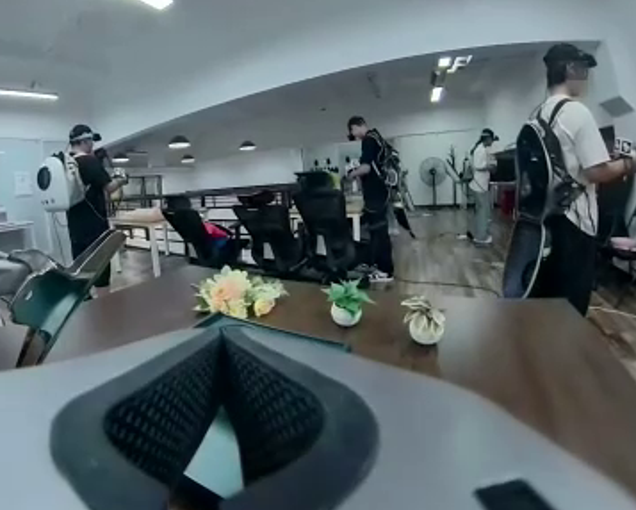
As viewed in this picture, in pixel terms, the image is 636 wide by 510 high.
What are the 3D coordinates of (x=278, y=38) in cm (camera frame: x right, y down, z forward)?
(-28.8, -239.3, 240.3)

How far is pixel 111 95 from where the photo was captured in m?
3.361

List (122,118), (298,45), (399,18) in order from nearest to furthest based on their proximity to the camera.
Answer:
(399,18), (298,45), (122,118)

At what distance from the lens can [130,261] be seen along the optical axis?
3458 millimetres

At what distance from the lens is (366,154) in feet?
8.270

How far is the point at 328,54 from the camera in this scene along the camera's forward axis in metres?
2.339

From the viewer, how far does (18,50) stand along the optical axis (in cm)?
159.8

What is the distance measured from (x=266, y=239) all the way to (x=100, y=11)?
371.3 centimetres

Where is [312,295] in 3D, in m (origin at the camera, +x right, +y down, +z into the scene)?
(-0.012, 0.108, 0.746)

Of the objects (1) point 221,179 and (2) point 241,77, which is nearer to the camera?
(2) point 241,77

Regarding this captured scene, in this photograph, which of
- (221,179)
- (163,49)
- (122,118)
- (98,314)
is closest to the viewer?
(98,314)

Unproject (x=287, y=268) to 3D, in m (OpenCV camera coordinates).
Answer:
(-0.245, 0.114, 2.268)

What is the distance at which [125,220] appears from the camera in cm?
245.5

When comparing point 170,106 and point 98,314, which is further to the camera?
point 170,106

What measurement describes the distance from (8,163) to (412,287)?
6408 millimetres

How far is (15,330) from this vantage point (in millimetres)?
385

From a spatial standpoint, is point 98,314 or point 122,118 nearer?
point 98,314

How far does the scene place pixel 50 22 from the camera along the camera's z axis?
1482 millimetres

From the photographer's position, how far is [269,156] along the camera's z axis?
4.733 m

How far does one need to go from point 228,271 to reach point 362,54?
2621 millimetres

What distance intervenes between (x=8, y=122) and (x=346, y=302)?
19.843 ft

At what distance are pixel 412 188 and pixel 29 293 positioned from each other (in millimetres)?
5864

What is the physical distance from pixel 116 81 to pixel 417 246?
19.123 ft
